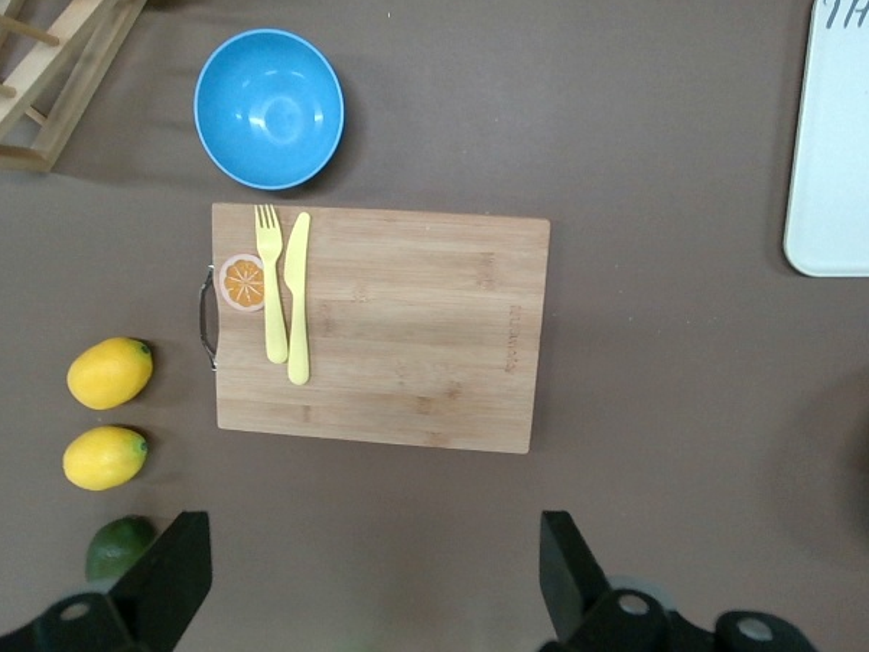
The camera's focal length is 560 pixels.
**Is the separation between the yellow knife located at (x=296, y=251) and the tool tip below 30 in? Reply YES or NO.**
YES.

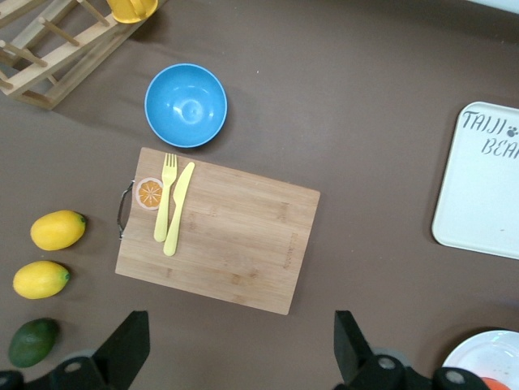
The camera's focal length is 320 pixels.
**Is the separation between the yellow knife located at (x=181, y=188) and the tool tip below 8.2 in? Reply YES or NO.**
NO.

